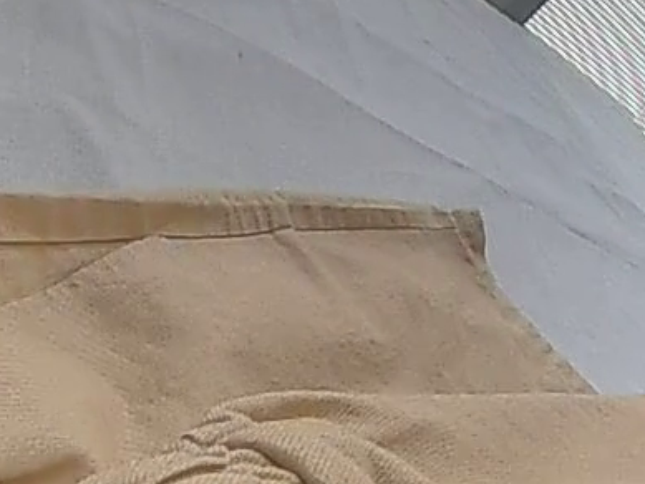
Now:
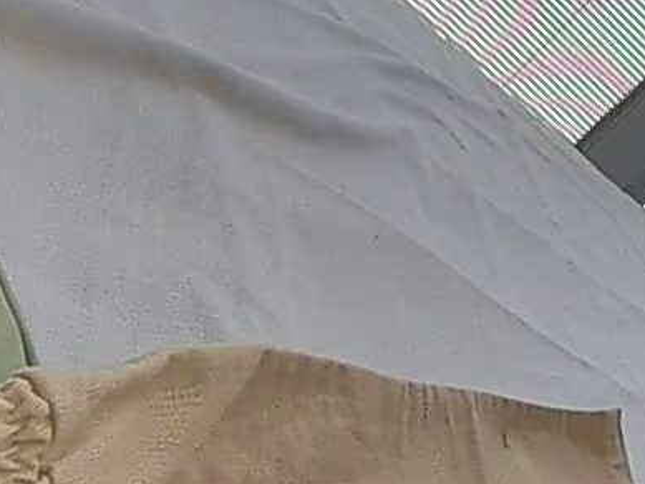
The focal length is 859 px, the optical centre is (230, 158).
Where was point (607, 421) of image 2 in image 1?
[472, 224]
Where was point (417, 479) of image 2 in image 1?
[283, 258]
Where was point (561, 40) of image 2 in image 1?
out of view
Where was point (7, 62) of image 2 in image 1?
out of view
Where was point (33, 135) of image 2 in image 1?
out of view
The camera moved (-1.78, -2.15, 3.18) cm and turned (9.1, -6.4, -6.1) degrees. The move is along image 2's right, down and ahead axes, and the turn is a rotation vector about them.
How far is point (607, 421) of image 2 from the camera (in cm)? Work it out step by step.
In image 1: (472, 224)
Lens distortion: too large to triangulate
Estimated depth: about 49.2 cm
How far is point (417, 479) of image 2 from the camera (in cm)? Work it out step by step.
In image 1: (283, 258)
Lens distortion: too large to triangulate
Estimated depth: about 32.2 cm
